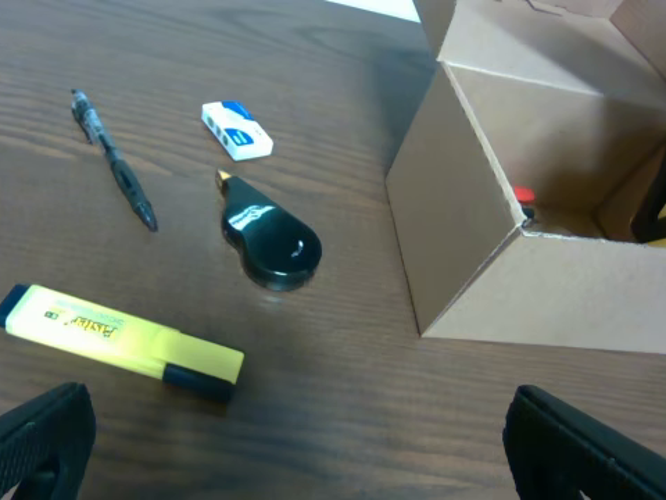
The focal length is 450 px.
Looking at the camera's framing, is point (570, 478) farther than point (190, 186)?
No

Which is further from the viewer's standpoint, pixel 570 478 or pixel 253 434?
pixel 253 434

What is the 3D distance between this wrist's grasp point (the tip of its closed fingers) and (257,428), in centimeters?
12.6

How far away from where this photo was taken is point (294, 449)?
0.207 metres

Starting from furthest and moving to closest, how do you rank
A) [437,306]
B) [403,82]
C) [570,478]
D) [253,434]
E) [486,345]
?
1. [403,82]
2. [486,345]
3. [437,306]
4. [253,434]
5. [570,478]

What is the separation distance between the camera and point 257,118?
1.171 ft

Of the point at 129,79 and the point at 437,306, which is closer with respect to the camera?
the point at 437,306

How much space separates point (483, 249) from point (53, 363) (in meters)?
0.207

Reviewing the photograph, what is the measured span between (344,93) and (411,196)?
0.163m

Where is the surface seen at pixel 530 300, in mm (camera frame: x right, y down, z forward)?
(102, 26, 243)

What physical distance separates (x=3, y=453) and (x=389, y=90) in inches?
16.98

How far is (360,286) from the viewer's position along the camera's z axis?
0.278m

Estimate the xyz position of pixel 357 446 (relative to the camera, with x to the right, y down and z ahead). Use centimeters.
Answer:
(1.1, 9.4, 21.7)

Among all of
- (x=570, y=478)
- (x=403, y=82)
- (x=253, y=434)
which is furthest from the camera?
(x=403, y=82)

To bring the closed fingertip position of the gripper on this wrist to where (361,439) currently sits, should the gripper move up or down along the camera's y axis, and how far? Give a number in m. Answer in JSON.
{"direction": "down", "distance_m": 0.058}

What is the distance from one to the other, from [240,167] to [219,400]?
167mm

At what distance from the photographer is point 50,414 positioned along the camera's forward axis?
0.079 m

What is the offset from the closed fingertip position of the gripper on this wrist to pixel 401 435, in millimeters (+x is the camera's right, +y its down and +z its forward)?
(42, 58, 132)

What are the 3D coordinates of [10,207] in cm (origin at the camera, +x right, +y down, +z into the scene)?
(-18.4, -2.4, 24.1)

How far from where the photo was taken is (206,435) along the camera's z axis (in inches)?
7.84

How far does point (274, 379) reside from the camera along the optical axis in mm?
225

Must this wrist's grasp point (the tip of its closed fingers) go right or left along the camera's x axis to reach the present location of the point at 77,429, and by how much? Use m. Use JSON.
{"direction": "left", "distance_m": 0.046}

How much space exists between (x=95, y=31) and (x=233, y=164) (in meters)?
0.197

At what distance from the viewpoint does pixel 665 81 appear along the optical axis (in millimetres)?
349

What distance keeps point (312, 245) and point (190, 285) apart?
0.073m

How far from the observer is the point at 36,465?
2.98 inches

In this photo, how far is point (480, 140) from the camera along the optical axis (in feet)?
0.756
